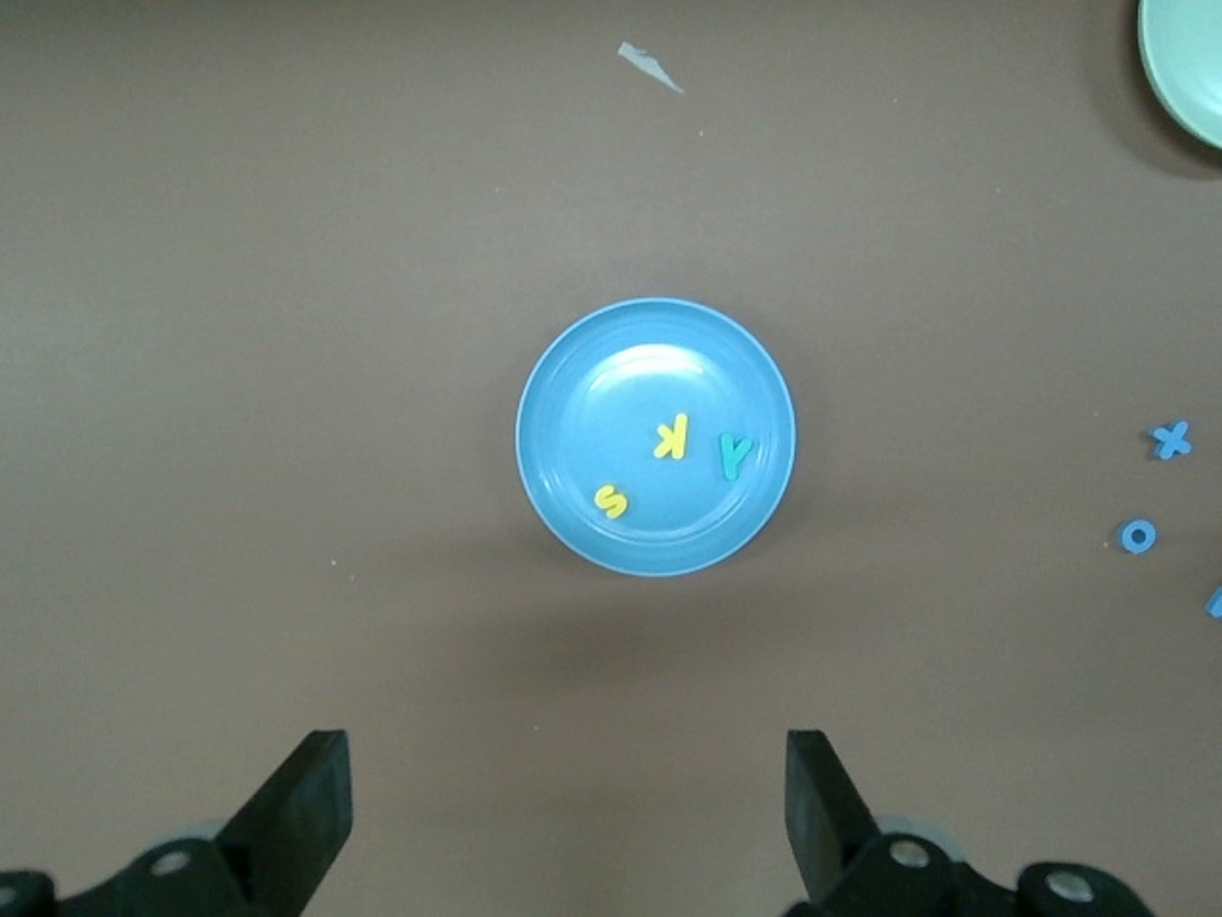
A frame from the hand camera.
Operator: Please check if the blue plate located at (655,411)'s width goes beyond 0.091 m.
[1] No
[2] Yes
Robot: [2] Yes
